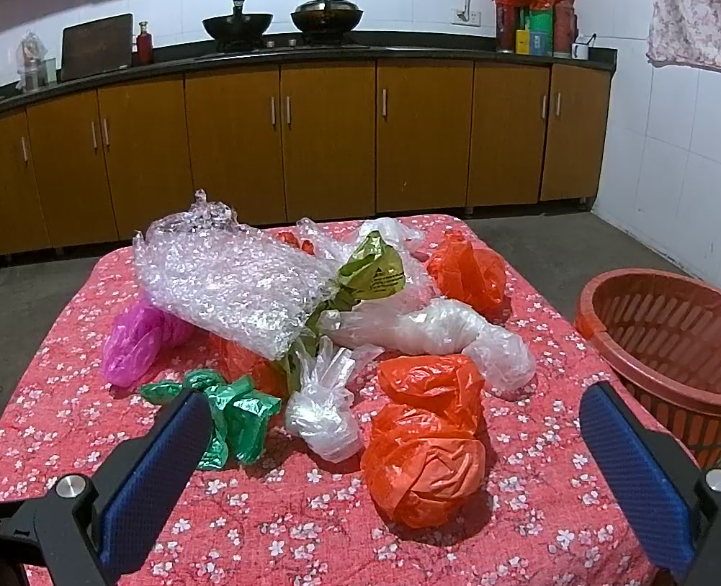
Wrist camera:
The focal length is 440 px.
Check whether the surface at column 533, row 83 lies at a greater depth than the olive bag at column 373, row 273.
Yes
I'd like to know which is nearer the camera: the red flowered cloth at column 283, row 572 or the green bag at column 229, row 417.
The red flowered cloth is nearer the lens.
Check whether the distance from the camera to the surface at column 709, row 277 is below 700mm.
No
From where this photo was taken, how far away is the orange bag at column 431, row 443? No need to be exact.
That's 22cm.
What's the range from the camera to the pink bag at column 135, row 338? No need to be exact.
It's about 34cm away.
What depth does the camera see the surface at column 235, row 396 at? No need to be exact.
Somewhere near 27cm.
